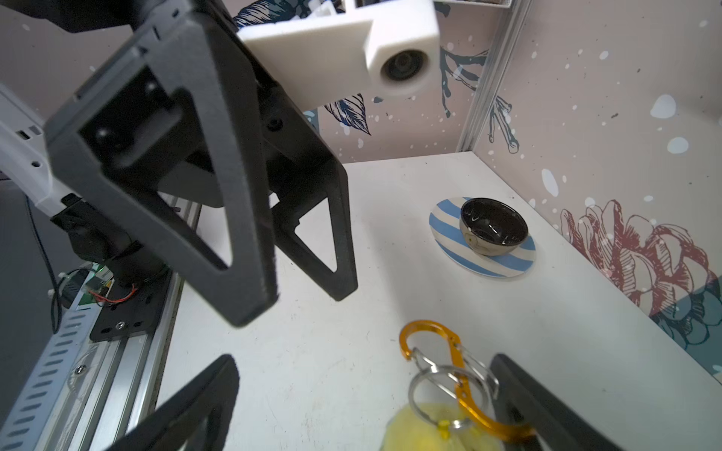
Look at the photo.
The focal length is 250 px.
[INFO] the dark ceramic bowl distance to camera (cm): 47.4
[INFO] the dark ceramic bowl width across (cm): 11.8
